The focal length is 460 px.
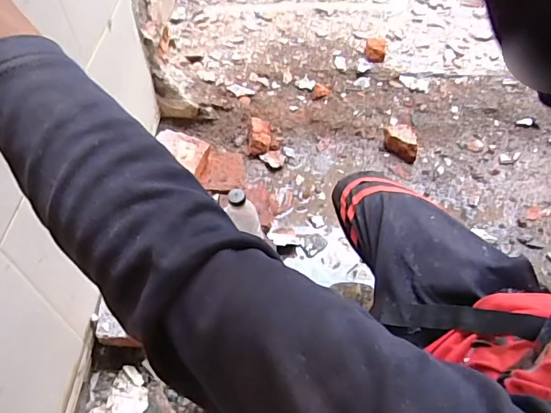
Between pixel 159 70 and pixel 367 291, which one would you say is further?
pixel 159 70

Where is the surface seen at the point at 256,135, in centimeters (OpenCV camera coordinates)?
(-4.6, -16.7, 107.8)

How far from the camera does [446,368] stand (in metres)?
0.17

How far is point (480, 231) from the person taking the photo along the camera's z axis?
0.95 m

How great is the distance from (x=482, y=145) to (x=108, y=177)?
1.05m

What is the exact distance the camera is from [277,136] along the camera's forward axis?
1.13m

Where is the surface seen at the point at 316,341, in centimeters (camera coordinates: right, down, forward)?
(1.6, 5.1, 17.5)

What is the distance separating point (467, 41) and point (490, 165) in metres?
0.44

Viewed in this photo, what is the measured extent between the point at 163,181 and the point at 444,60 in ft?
3.93

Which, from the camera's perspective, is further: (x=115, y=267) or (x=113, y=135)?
(x=113, y=135)

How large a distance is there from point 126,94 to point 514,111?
933mm

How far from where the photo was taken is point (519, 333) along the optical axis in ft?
1.58

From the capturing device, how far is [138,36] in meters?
0.94

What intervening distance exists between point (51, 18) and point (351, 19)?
1.01 meters

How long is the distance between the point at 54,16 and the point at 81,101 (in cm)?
44.5

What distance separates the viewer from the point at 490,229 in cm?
96.4

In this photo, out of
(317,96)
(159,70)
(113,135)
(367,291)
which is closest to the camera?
(113,135)

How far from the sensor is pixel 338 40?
1.32 metres

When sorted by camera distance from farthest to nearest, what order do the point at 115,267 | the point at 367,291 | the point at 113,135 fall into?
1. the point at 367,291
2. the point at 113,135
3. the point at 115,267

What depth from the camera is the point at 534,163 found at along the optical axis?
1.07 metres

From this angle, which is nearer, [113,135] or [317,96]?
[113,135]

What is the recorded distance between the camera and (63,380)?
0.65 metres

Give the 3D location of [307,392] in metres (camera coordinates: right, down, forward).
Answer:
(0.012, 0.069, 0.169)
